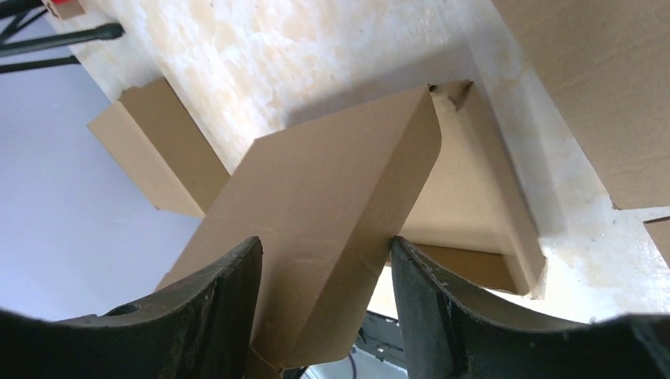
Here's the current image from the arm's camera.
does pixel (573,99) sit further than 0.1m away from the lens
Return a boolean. true
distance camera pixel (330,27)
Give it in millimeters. Its depth is about 223mm.
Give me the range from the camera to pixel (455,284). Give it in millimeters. Approximately 89mm.
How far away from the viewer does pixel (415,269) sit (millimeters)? I'd estimate 102mm.
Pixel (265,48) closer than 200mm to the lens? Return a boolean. false
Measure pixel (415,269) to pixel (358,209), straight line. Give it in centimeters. The distance is about 4.0cm.
